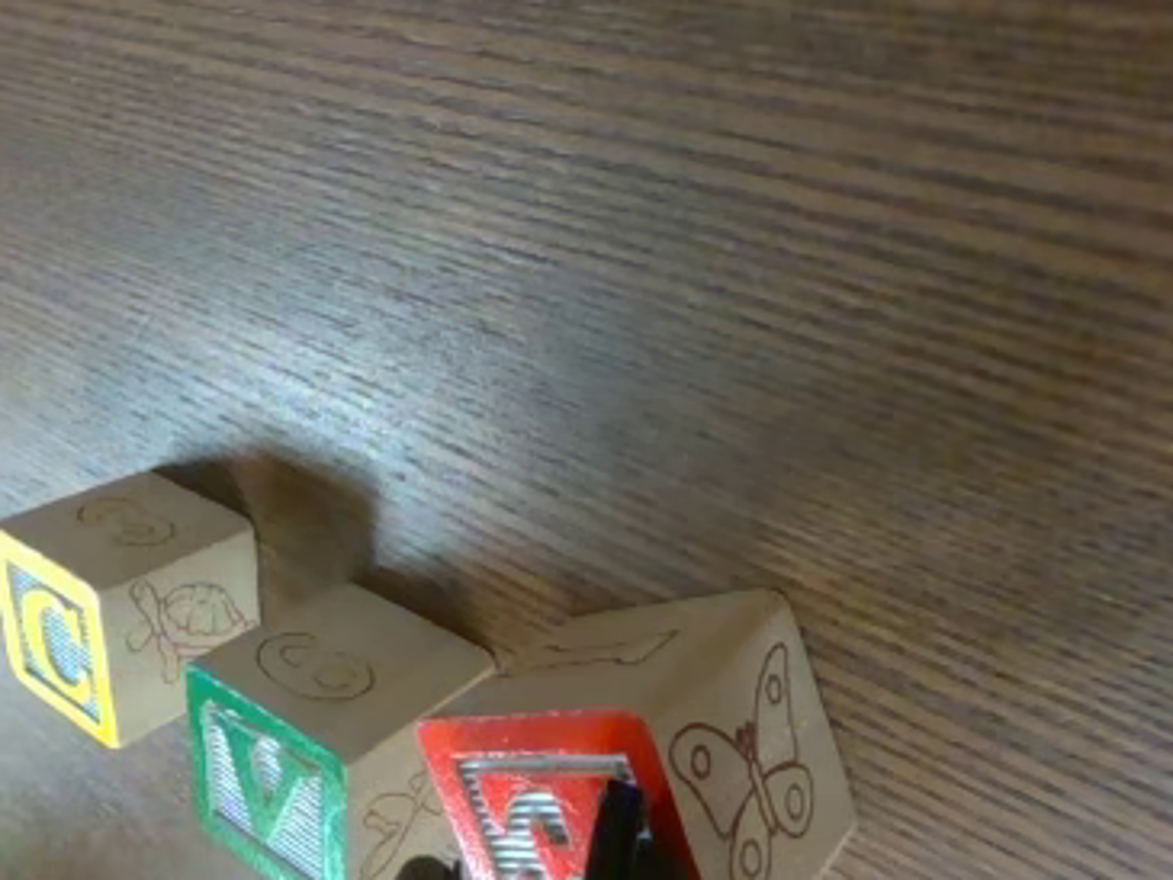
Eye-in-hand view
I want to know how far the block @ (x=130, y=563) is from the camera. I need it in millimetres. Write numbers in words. one hundred fifty-five millimetres
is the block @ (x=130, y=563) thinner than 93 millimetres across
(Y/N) Y
